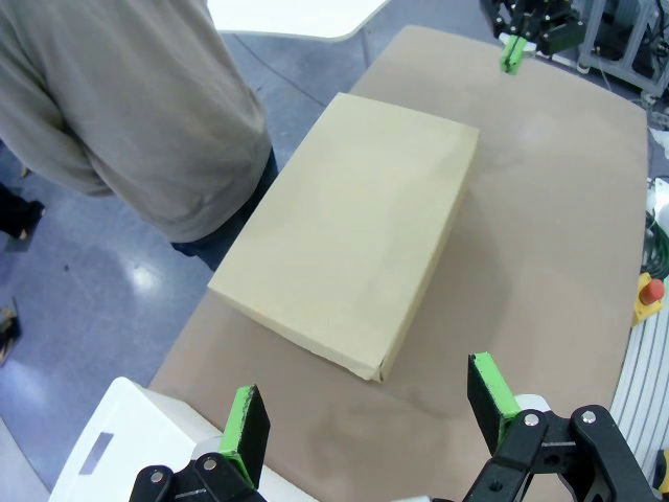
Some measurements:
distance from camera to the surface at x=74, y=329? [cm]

About 168.9 centimeters.

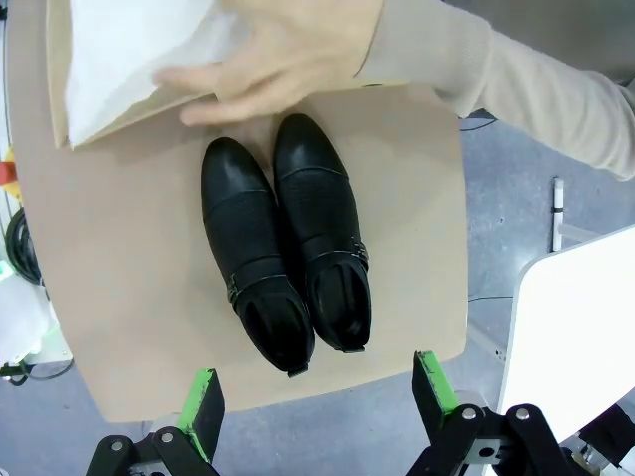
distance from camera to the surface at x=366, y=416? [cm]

About 163.6 centimeters.

